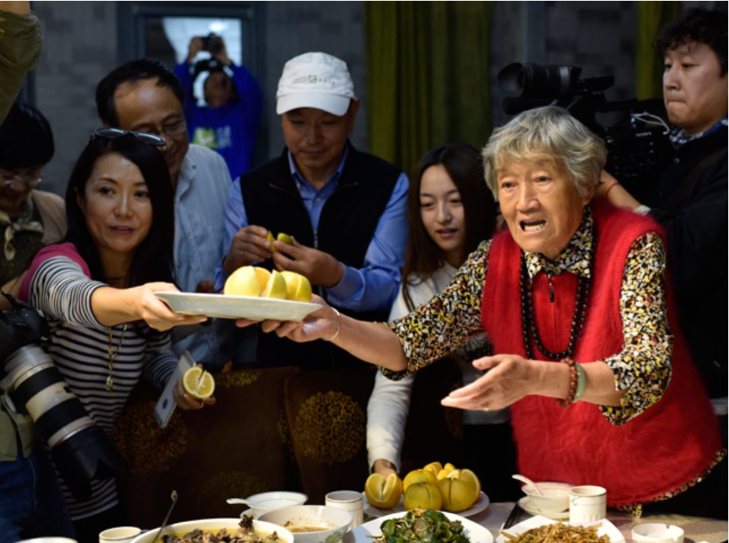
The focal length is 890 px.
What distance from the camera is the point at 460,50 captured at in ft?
16.5

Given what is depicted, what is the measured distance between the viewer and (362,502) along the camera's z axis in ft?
5.57

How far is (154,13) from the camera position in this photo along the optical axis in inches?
194

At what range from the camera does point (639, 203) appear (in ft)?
7.49

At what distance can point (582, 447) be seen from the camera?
1846 mm

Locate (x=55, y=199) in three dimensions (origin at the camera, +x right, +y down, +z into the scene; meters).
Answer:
(-0.90, -0.21, 2.60)

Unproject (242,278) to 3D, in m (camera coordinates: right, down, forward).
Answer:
(-0.22, 0.01, 1.60)

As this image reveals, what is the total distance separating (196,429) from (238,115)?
8.92ft

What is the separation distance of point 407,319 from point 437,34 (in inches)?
128

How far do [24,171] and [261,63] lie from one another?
2.79m

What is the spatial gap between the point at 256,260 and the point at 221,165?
2.28ft

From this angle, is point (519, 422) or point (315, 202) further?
point (315, 202)

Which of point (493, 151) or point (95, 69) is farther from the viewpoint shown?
point (95, 69)

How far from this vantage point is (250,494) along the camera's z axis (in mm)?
2459

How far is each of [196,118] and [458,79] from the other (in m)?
1.48

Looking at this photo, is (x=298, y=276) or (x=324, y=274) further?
(x=324, y=274)

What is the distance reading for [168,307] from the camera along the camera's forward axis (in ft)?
5.25

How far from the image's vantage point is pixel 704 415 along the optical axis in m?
1.87

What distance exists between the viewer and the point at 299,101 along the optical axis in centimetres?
267

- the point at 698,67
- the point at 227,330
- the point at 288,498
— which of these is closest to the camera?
the point at 288,498

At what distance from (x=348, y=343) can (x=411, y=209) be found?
2.48 ft

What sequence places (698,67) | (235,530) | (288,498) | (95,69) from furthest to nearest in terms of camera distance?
(95,69)
(698,67)
(288,498)
(235,530)

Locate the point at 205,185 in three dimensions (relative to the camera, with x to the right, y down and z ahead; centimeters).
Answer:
(-51, -28, 285)
